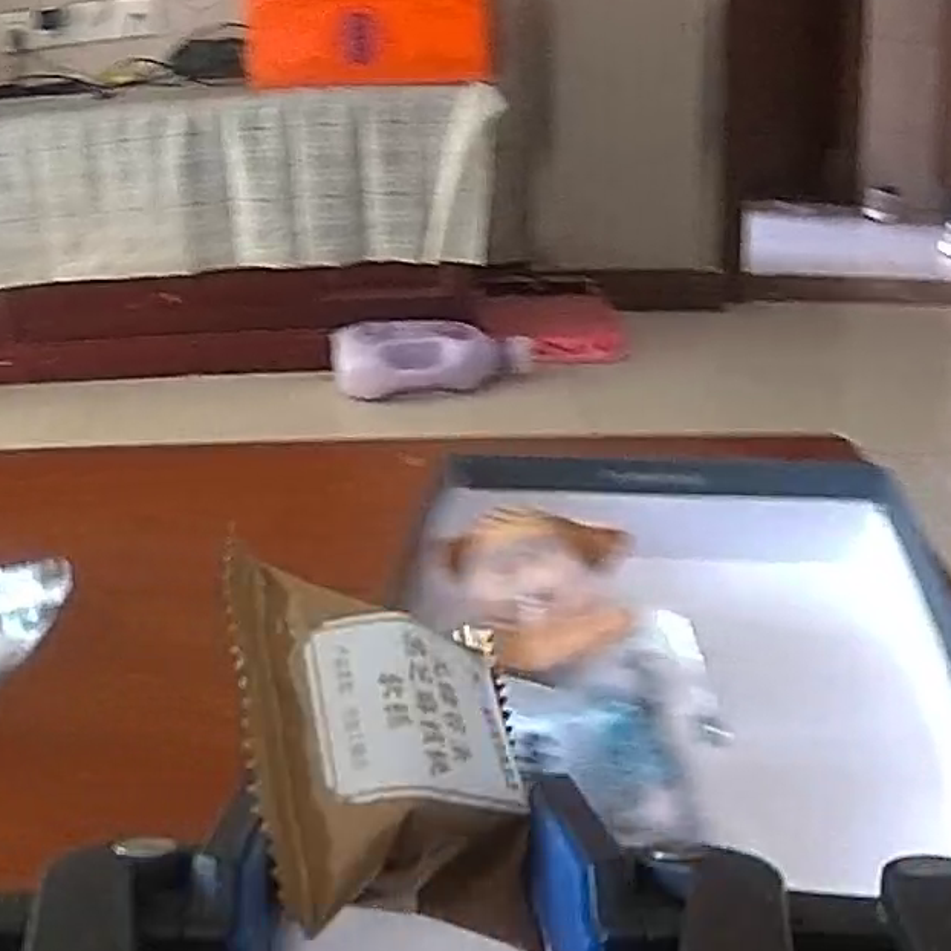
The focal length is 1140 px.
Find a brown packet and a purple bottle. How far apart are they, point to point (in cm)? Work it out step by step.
Brown packet: at (379, 753), depth ≈ 12.5 cm
Purple bottle: at (379, 358), depth ≈ 187.3 cm
Offset in the image plane ≈ 29.0 cm
Depth offset = 187.3 − 12.5 = 174.8 cm
Total distance = √(offset in the image plane² + depth offset²) = √(29.0² + 174.8²) = 177.2 cm
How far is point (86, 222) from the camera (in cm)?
192.9
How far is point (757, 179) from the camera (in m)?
3.57
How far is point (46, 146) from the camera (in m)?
1.86
